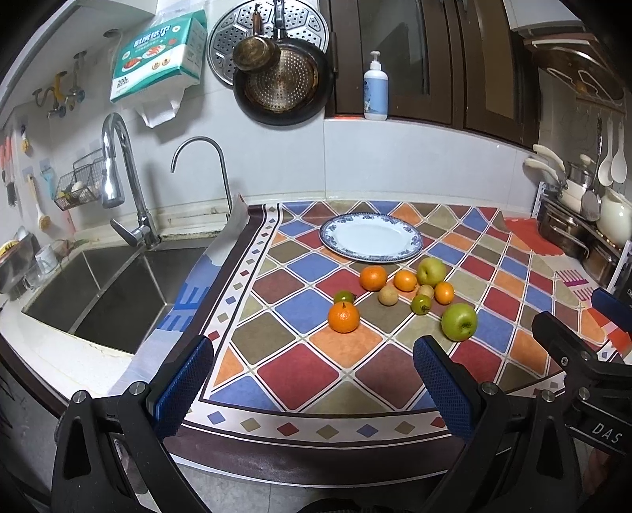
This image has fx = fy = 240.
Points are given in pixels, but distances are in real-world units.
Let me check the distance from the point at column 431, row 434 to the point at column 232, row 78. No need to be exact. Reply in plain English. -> The distance from the point at column 431, row 434 to the point at column 232, row 78 is 0.72 m.
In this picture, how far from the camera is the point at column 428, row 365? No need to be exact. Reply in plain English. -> By my estimate, the point at column 428, row 365 is 0.09 m from the camera.
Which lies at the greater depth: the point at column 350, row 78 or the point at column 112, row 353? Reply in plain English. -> As for the point at column 350, row 78 and the point at column 112, row 353, the farther away is the point at column 350, row 78.
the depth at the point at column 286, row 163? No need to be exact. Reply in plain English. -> The image puts the point at column 286, row 163 at a depth of 0.56 m.
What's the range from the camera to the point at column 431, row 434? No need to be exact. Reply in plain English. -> In camera coordinates, the point at column 431, row 434 has a depth of 0.17 m.
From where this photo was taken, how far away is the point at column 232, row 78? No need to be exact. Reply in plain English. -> The camera's distance to the point at column 232, row 78 comes out to 0.42 m.
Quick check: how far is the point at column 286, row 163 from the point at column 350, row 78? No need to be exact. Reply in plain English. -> A string stretched from the point at column 286, row 163 to the point at column 350, row 78 would measure 0.29 m.
